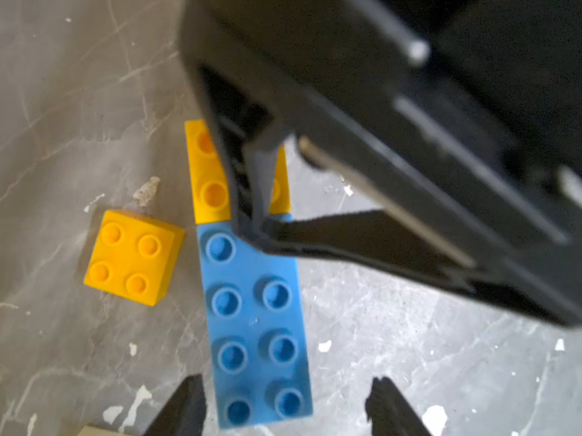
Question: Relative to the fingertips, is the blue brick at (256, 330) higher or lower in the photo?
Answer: Higher

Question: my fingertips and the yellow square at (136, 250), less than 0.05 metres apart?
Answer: Nope

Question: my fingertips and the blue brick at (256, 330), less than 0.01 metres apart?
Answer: Nope

